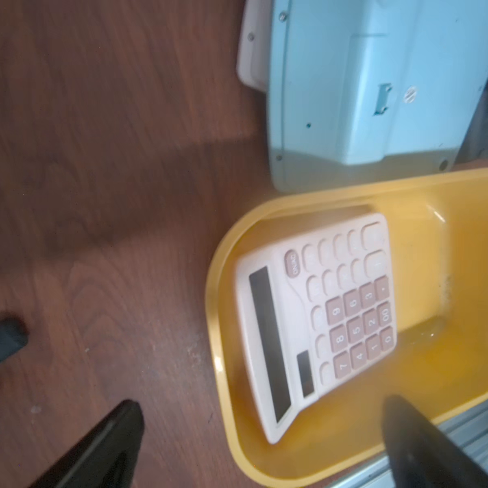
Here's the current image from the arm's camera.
Determine whether the calculator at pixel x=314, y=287 is within 200mm of the end-effector fingertips. Return a boolean.
Answer:
True
